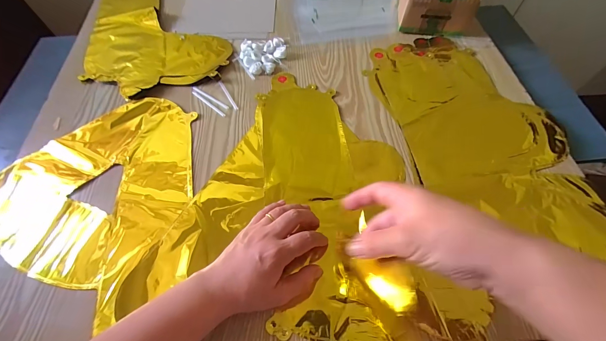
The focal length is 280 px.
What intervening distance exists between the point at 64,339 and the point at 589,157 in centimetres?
75.8

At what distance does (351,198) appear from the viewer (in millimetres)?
280

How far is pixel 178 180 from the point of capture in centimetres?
38.9

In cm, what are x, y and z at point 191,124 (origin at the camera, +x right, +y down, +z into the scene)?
(-18.0, -7.4, 44.5)

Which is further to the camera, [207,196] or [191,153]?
[191,153]

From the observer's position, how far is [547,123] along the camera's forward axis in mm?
416

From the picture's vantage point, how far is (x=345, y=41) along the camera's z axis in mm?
545

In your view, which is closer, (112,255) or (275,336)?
(275,336)

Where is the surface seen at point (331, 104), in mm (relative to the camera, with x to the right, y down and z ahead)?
(46, -108, 449)

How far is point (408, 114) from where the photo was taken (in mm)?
435

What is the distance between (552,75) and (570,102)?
0.07 meters

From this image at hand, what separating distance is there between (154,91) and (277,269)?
388 mm

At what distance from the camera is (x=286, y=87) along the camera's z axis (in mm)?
477

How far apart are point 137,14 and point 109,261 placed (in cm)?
53.6

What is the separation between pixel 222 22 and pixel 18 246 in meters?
0.56

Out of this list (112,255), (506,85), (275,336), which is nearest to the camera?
(275,336)

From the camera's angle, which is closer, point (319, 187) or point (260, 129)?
point (319, 187)

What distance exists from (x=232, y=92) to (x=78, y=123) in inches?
9.88

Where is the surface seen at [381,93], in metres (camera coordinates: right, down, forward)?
(0.133, -0.129, 0.465)

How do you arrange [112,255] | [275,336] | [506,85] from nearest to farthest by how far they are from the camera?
[275,336]
[112,255]
[506,85]

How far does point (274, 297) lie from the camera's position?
27.8 centimetres

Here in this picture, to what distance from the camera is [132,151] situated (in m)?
0.42

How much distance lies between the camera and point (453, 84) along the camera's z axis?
0.46 metres
